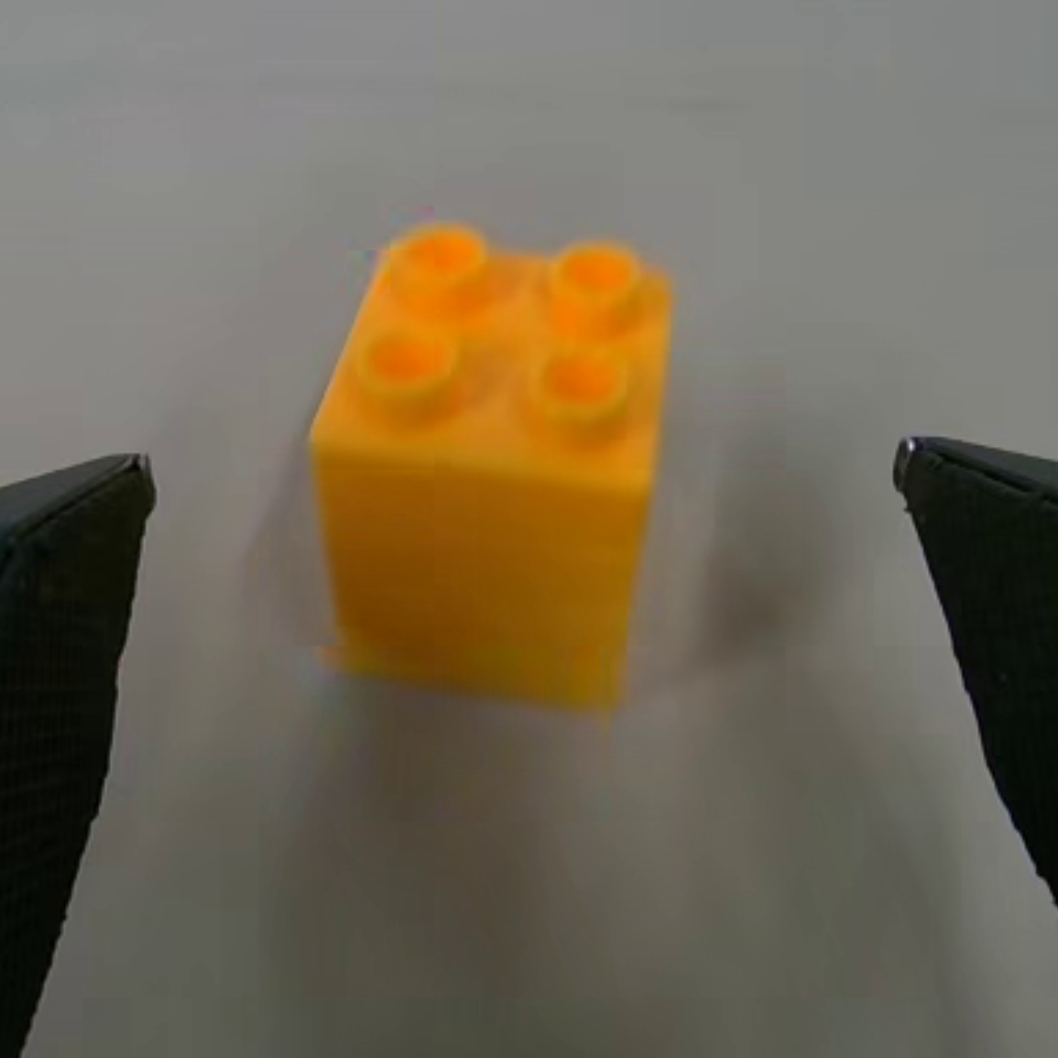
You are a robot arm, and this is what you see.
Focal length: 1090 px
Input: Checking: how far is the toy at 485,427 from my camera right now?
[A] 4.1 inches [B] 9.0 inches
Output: [A] 4.1 inches
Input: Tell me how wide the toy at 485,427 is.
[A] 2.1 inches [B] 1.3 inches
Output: [B] 1.3 inches
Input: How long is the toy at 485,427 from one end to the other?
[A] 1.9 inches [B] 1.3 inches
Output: [A] 1.9 inches
